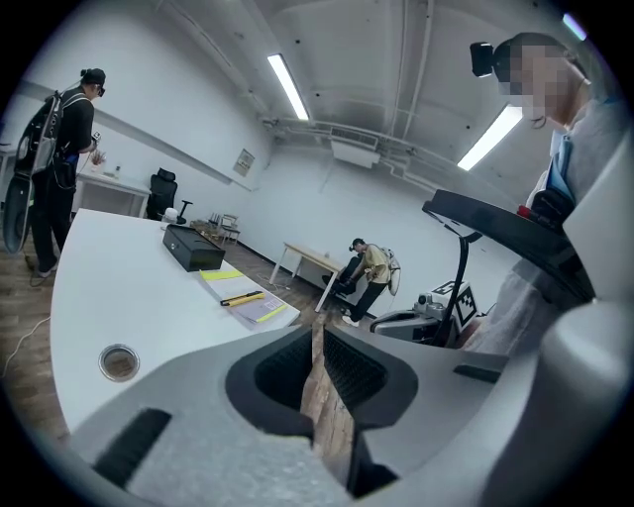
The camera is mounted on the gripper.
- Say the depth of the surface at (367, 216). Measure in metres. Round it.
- ~3.0 m
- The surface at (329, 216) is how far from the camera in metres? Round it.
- ~3.2 m
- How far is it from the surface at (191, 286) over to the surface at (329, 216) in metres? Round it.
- ~3.0 m
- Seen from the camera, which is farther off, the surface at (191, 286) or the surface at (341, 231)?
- The surface at (341, 231)
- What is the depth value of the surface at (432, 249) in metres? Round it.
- ~2.6 m
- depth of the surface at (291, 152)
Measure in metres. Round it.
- ~3.5 m
